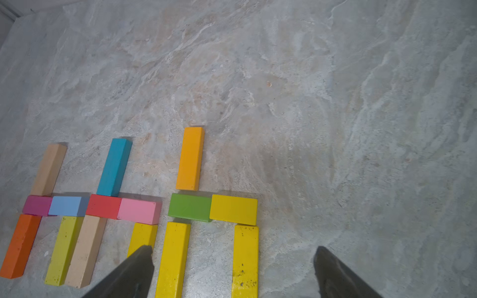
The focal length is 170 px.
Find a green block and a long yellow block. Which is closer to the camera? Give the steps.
Green block: pixel (189, 207), depth ≈ 22.9 cm
Long yellow block: pixel (246, 238), depth ≈ 20.5 cm
Comparison: 20.5 < 22.9
Closer: long yellow block
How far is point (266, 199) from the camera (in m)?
0.224
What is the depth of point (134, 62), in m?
0.352
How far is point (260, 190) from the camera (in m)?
0.228
